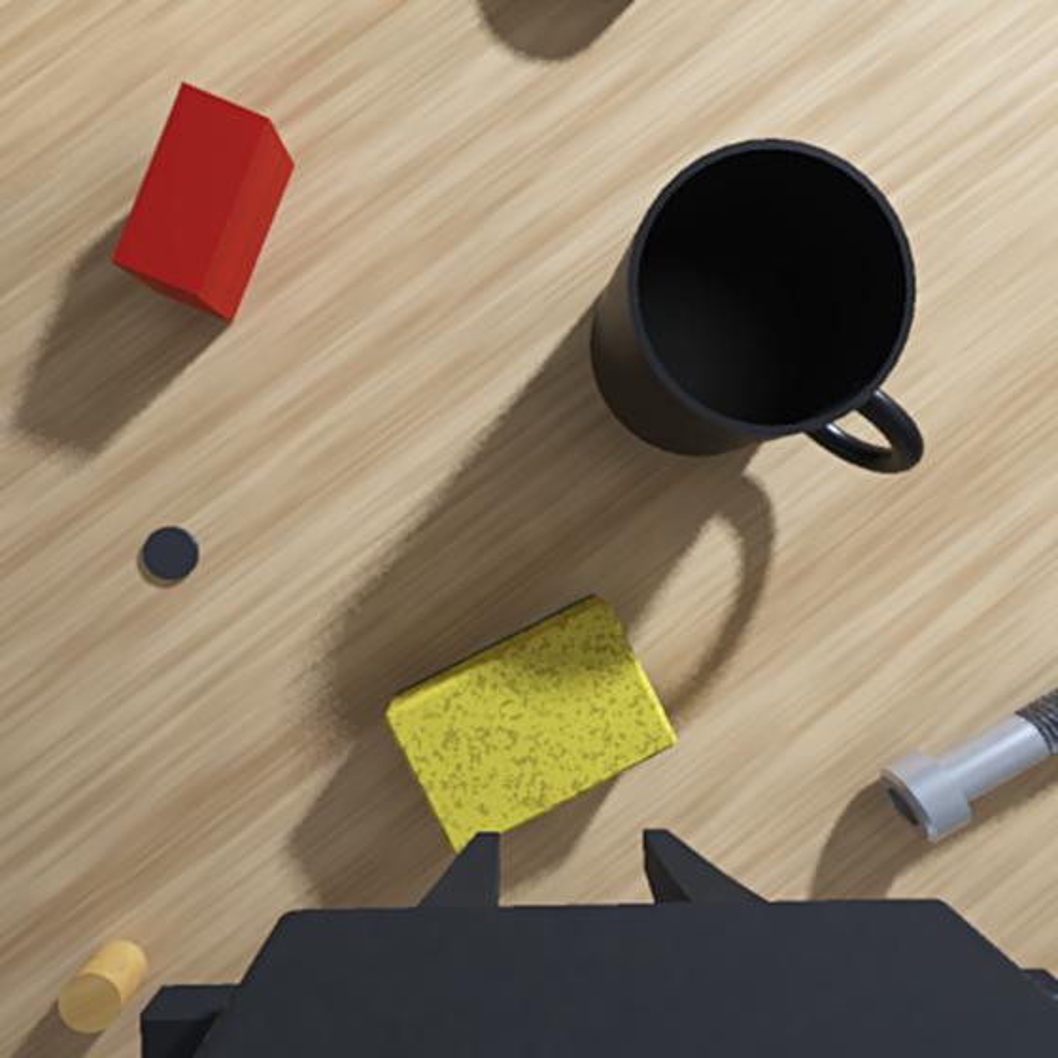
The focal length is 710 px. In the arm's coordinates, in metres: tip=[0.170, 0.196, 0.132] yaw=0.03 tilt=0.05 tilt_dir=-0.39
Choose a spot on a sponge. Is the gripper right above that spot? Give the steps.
Sponge: pixel (528, 722)
Spot straight below the gripper: (533, 703)
Error right in the picture ≈ -0.002 m
Error up in the picture ≈ -0.007 m
Picture right, in the arm's axes = (cos(yaw), sin(yaw)) = (cos(0.03), sin(0.03)) = (1.000, 0.030)
Picture up, in the arm's axes = (-sin(yaw), cos(yaw)) = (-0.030, 1.000)
Move = error right * picture right + error up * picture up = -0.002 * (1.000, 0.030) + (-0.007) * (-0.030, 1.000) = (-0.002, -0.007) m
Goal = tip + move = (0.170, 0.196) + (-0.002, -0.007) = (0.168, 0.189) m
Length of the move = sqrt((-0.002)^2 + (-0.007)^2) = 0.007 m
Lined up (within 0.02 m)? 0.007 < 0.02, so yes
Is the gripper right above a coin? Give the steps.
Coin: pixel (170, 552)
Spot straight below the gripper: (533, 703)
Error right in the picture ≈ -0.139 m
Error up in the picture ≈ 0.055 m
Picture right, in the arm's axes = (cos(yaw), sin(yaw)) = (cos(0.03), sin(0.03)) = (1.000, 0.030)
Picture up, in the arm's axes = (-sin(yaw), cos(yaw)) = (-0.030, 1.000)
Move = error right * picture right + error up * picture up = -0.139 * (1.000, 0.030) + 0.055 * (-0.030, 1.000) = (-0.141, 0.051) m
Goal = tip + move = (0.170, 0.196) + (-0.141, 0.051) = (0.029, 0.247) m
Length of the move = sqrt((-0.141)^2 + 0.051^2) = 0.150 m
Lined up (within 0.02 m)? 0.150 >= 0.02, so no
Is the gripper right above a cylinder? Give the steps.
Cylinder: pixel (102, 987)
Spot straight below the gripper: (533, 703)
Error right in the picture ≈ -0.159 m
Error up in the picture ≈ -0.103 m
Picture right, in the arm's axes = (cos(yaw), sin(yaw)) = (cos(0.03), sin(0.03)) = (1.000, 0.030)
Picture up, in the arm's axes = (-sin(yaw), cos(yaw)) = (-0.030, 1.000)
Move = error right * picture right + error up * picture up = -0.159 * (1.000, 0.030) + (-0.103) * (-0.030, 1.000) = (-0.156, -0.108) m
Goal = tip + move = (0.170, 0.196) + (-0.156, -0.108) = (0.014, 0.088) m
Length of the move = sqrt((-0.156)^2 + (-0.108)^2) = 0.190 m
Lined up (within 0.02 m)? 0.190 >= 0.02, so no
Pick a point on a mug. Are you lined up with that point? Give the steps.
Mug: pixel (762, 308)
Spot straight below the gripper: (533, 703)
Error right in the picture ≈ 0.097 m
Error up in the picture ≈ 0.151 m
Picture right, in the arm's axes = (cos(yaw), sin(yaw)) = (cos(0.03), sin(0.03)) = (1.000, 0.030)
Picture up, in the arm's axes = (-sin(yaw), cos(yaw)) = (-0.030, 1.000)
Move = error right * picture right + error up * picture up = 0.097 * (1.000, 0.030) + 0.151 * (-0.030, 1.000) = (0.092, 0.154) m
Goal = tip + move = (0.170, 0.196) + (0.092, 0.154) = (0.262, 0.350) m
Length of the move = sqrt(0.092^2 + 0.154^2) = 0.179 m
Lined up (within 0.02 m)? 0.179 >= 0.02, so no
